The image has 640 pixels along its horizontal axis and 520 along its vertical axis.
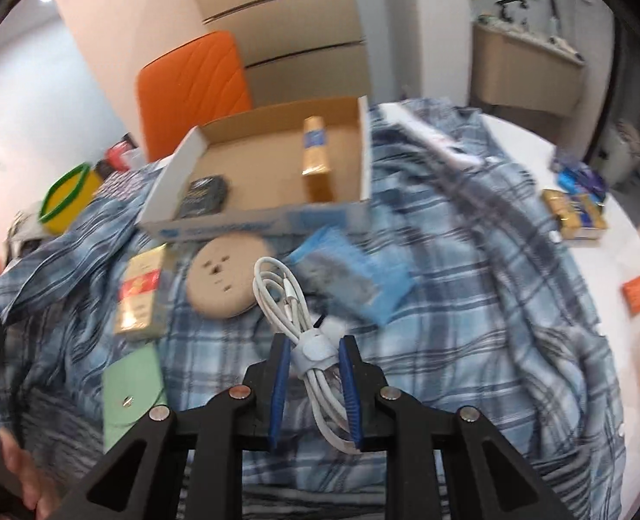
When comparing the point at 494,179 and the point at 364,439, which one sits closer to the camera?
the point at 364,439

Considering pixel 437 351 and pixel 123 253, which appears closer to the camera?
pixel 437 351

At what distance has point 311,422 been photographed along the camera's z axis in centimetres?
14.0

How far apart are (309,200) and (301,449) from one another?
18.9 centimetres

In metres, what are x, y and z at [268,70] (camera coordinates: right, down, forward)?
(-0.181, -0.703, 0.786)

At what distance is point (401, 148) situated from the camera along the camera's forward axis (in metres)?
0.258

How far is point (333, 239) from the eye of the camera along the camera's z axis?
191 mm

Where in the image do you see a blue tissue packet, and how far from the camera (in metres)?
(350, 279), 0.173 metres

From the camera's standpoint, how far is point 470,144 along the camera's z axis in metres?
0.253

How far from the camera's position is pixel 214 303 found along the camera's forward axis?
0.640 ft

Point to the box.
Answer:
(264, 225)

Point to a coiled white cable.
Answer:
(288,303)

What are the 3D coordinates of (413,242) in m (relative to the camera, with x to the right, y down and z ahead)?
(0.075, -0.015, 0.204)

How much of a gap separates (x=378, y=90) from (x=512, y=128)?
4.439 ft

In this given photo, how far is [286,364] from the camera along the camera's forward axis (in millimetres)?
97

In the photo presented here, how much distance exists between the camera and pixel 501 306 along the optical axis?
16.0cm

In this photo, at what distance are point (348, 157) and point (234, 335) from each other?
216 millimetres

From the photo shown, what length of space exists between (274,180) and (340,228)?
110 mm

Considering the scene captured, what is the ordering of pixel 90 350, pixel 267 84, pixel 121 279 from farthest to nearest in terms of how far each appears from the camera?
pixel 267 84 → pixel 121 279 → pixel 90 350

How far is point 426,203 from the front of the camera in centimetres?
22.4

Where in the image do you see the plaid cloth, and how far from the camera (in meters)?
(463,288), 0.180 meters
